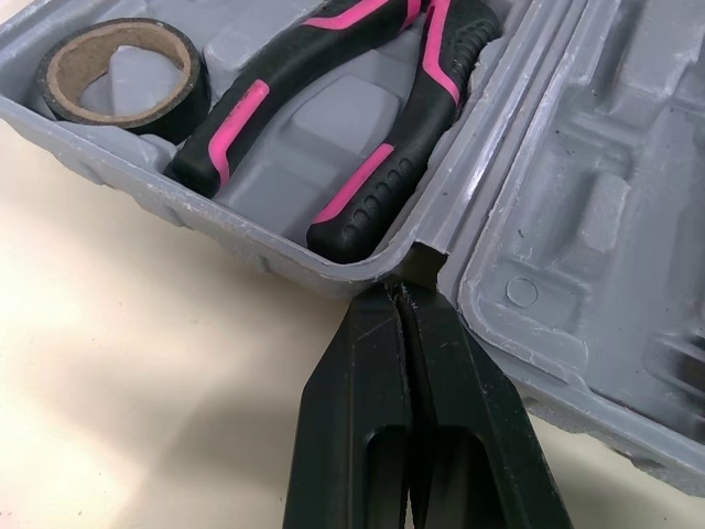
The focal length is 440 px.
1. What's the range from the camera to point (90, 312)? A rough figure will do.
About 10cm
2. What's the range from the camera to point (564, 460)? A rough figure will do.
About 9cm
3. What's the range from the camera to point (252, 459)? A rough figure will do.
About 9cm
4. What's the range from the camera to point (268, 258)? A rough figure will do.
About 10cm
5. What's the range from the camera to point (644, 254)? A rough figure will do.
About 11cm
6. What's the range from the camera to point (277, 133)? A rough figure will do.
About 12cm
